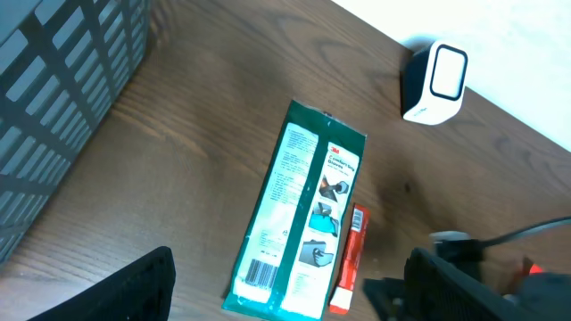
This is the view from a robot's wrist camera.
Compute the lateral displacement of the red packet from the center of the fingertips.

Right by 7.4 cm

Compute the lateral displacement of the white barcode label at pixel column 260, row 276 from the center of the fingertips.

Left by 3.4 cm

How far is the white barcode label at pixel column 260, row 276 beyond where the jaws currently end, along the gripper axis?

19.3 cm

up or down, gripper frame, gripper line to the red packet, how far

Down by 28.8 cm

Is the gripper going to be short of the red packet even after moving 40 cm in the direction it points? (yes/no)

No

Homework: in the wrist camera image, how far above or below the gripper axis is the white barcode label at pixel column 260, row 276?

Down by 22.0 cm

